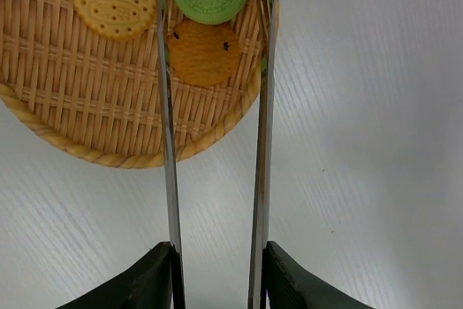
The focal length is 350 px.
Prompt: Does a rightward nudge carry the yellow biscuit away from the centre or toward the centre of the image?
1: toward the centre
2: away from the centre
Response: 1

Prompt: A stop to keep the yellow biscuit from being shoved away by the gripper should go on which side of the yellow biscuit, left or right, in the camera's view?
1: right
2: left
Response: 2

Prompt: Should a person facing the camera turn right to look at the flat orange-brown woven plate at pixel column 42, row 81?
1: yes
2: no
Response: 1

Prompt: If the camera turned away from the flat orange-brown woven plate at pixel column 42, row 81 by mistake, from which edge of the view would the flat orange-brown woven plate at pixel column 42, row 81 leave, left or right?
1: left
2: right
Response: 1

